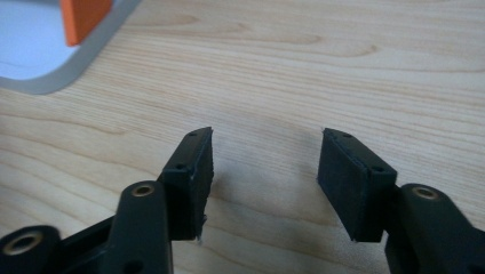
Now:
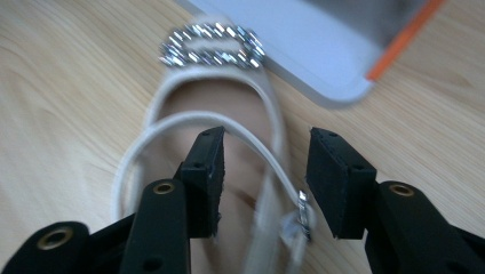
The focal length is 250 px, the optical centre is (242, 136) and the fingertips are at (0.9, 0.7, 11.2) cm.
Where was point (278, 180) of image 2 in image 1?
out of view
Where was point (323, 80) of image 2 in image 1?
[20, 64]
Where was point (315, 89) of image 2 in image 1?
[5, 76]
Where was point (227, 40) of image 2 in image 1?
out of view
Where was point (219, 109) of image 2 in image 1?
out of view
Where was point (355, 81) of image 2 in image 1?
[58, 52]
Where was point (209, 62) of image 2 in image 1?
out of view
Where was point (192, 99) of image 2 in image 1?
out of view
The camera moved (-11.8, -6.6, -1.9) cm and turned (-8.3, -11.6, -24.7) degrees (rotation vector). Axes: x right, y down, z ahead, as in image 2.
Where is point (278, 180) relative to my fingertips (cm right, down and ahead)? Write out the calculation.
Match in image 1: out of view, so can't triangulate
Depth by eye ≈ 14.9 cm
Right of the camera = (x − centre x) × depth / focal length = (278 − 242) × 14.9 / 250 = 2.1 cm
Down from the camera = (y − centre y) × depth / focal length = (180 − 136) × 14.9 / 250 = 2.6 cm
From the fingertips = (right, down, depth) − fingertips = (2.1, 2.6, 14.9) − (0.9, 0.7, 11.2) = (1.2, 1.9, 3.7) cm
Is that point where the fingertips would close? no
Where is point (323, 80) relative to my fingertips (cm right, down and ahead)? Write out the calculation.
Match in image 1: (20, 64)
Lens distortion: small
Corrected for the turn = (20, 64) rotated by (8.3, 11.6, 24.7) degrees = (136, -37)
Disparity in x = 136 − 323 = -187 px
Pixels from centre = 136 − 242 = -106 px
Depth = (focal length × move right − pixels from centre × move ahead) / disparity = (250 × (-11.8) − (-106) × (-1.9)) / (-187) = (-2950 − 201.4) / (-187) = -3151.4 / (-187) = 16.9 cm
Right of the camera = (x − centre x) × depth / focal length = (323 − 242) × 16.9 / 250 = 5.5 cm
Down from the camera = (y − centre y) × depth / focal length = (80 − 136) × 16.9 / 250 = -3.8 cm
From the fingertips = (right, down, depth) − fingertips = (5.5, -3.8, 16.9) − (0.9, 0.7, 11.2) = (4.6, -4.5, 5.7) cm
Is that point where the fingertips would close? no
